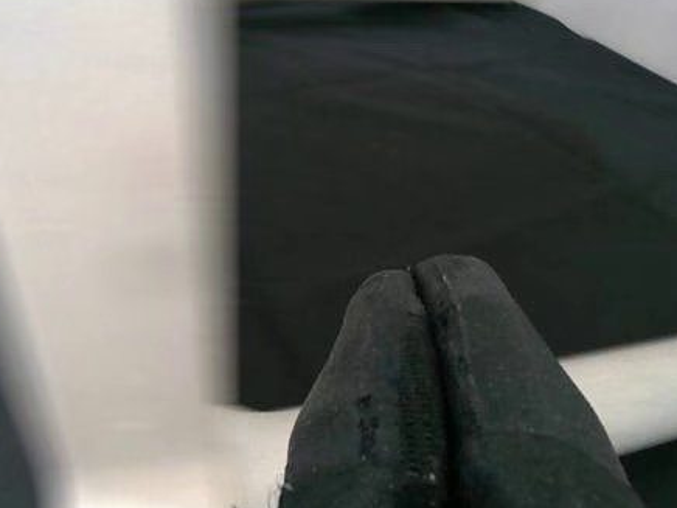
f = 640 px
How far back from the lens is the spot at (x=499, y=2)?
The camera is 0.741 m from the spot at (x=499, y=2).
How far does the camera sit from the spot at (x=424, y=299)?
0.083 m from the camera.
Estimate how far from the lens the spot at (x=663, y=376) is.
It's 0.222 m away.
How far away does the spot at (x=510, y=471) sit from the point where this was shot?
Its depth is about 0.059 m.
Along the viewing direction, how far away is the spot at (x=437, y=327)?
Roughly 0.076 m.
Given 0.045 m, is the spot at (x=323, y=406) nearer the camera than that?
No.
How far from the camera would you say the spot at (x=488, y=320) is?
The camera is 0.074 m from the spot at (x=488, y=320).
